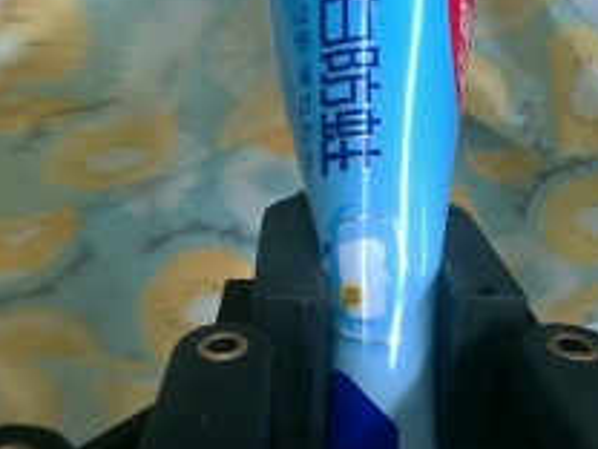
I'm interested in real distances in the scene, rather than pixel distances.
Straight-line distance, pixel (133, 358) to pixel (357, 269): fourteen centimetres.
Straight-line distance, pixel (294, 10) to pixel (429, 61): two centimetres.
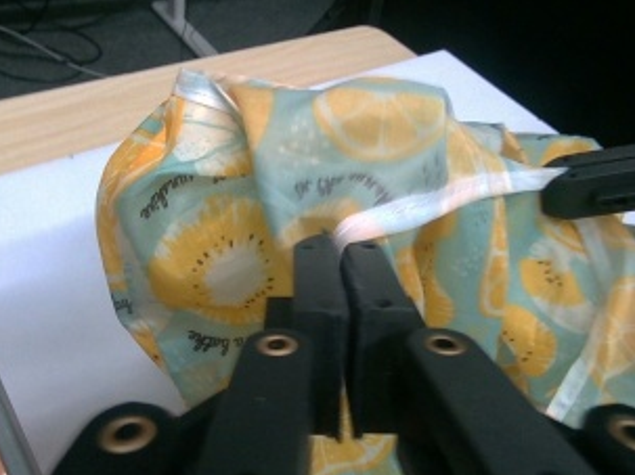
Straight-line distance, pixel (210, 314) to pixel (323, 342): seven centimetres.
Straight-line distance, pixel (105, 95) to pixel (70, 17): one hundred fifty-nine centimetres.
